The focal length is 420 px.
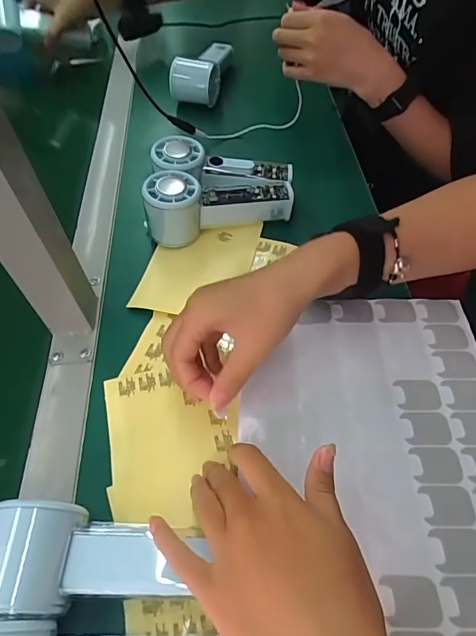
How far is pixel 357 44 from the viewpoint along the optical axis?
463mm

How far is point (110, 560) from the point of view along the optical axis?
10.05 inches

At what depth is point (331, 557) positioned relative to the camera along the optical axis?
0.669ft

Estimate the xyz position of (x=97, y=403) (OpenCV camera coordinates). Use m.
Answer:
(-0.118, 0.071, 0.354)

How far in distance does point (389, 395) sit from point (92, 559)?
0.235 meters

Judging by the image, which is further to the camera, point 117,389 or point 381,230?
point 117,389

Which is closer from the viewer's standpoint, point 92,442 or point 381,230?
point 381,230

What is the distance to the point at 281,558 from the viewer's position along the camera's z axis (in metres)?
0.204

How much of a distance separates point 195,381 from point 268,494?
4.04 inches

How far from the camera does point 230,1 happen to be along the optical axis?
669mm

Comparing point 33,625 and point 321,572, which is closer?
point 321,572

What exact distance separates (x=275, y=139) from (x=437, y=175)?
252 mm

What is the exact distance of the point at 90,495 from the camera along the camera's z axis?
0.312m

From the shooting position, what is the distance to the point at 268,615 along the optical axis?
0.189 metres

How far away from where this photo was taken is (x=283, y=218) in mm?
460

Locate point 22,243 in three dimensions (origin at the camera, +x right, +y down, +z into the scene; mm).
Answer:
(-153, -53, 299)

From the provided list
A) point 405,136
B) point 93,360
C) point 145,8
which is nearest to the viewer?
point 93,360

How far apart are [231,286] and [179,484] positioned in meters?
0.150

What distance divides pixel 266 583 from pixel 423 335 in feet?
0.799

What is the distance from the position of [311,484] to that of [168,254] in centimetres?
27.8

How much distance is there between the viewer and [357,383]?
13.20 inches

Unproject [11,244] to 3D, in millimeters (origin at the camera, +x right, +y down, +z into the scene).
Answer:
(-160, -52, 298)

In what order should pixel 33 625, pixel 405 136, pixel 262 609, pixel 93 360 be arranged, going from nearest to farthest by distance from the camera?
1. pixel 262 609
2. pixel 33 625
3. pixel 93 360
4. pixel 405 136
